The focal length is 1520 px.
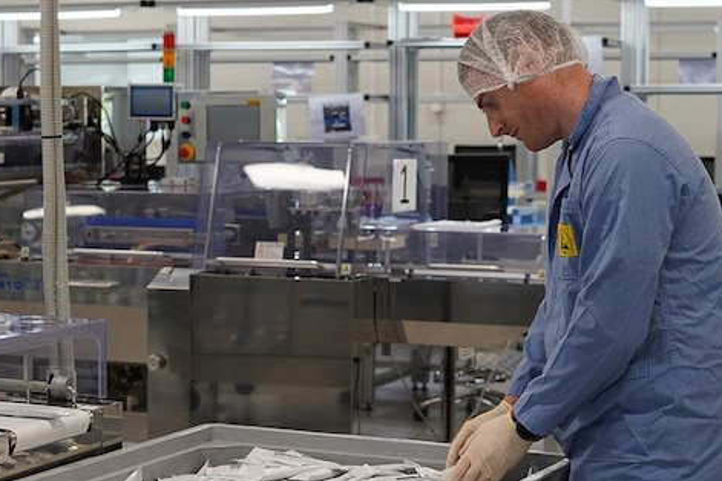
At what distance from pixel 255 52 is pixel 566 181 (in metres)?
10.1

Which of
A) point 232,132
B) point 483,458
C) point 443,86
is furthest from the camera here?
point 443,86

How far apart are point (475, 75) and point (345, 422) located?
2858 millimetres

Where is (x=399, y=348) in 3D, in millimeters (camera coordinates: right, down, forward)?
(153, 433, 6087)

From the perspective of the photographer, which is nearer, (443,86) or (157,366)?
(157,366)

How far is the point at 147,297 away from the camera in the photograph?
17.6ft

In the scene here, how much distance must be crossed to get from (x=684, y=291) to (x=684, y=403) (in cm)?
17

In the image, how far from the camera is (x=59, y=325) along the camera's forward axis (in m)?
2.64

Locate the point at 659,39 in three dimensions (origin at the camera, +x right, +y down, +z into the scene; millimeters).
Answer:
(2125, -1434, 10875)

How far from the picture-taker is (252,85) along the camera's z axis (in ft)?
40.4

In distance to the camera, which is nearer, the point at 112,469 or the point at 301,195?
the point at 112,469

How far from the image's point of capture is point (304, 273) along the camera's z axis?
523 cm

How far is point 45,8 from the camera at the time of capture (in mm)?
2988

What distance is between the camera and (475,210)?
760cm

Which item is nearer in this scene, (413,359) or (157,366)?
(157,366)

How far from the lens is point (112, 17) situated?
40.3 feet

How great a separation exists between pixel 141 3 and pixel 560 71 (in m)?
6.07

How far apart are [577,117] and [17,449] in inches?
40.0

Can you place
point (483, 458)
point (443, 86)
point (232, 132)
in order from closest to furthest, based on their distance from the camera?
point (483, 458)
point (232, 132)
point (443, 86)

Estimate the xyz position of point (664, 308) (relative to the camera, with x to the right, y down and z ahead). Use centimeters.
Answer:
(45, 10, 228)

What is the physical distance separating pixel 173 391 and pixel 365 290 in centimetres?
79

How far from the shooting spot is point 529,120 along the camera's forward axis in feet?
8.01

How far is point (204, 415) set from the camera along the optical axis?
17.4 ft
